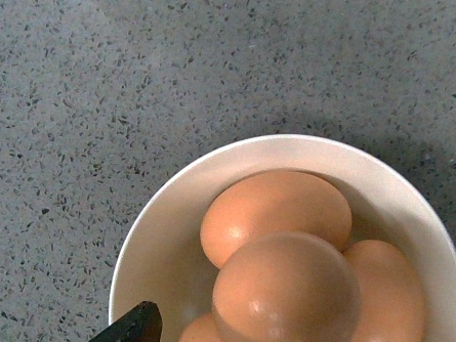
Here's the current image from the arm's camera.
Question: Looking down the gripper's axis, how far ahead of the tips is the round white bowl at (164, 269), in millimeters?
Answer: 50 millimeters

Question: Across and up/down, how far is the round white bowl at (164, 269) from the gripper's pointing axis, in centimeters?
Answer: 5.4 centimeters left, then 2.3 centimeters down

